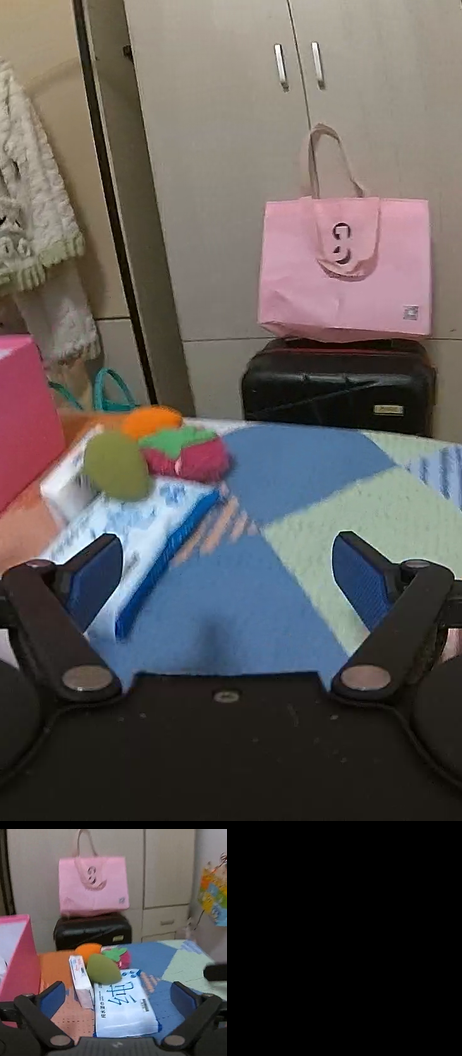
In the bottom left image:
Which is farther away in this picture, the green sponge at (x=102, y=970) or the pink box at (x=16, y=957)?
the green sponge
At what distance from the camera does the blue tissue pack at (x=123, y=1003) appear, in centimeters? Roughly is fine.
around 25 cm
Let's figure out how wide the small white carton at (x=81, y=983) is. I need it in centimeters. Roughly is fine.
around 2 cm
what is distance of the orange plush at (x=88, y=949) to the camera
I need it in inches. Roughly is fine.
around 14 in
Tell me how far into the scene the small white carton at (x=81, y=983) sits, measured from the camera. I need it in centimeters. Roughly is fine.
around 25 cm
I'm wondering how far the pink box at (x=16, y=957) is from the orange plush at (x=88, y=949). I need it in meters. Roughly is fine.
around 0.16 m
